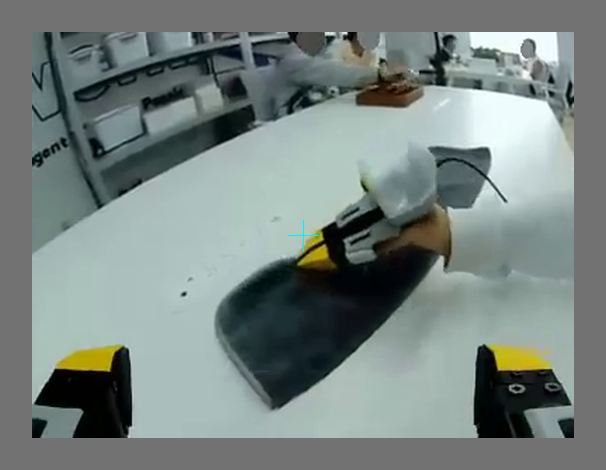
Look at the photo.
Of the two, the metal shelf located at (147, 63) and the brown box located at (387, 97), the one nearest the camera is the brown box.
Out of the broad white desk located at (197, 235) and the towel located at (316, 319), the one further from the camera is the broad white desk.
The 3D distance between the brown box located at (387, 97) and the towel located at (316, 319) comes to 116.2cm.
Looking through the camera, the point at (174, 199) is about 72.0cm away.
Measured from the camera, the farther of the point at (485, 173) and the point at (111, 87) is the point at (111, 87).
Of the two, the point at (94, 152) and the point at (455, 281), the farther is the point at (94, 152).
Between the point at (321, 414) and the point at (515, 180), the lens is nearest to the point at (321, 414).
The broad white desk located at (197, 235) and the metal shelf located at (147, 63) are 171.5cm apart.
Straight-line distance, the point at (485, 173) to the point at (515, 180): 7.5cm.
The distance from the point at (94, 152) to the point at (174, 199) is 168.9cm.
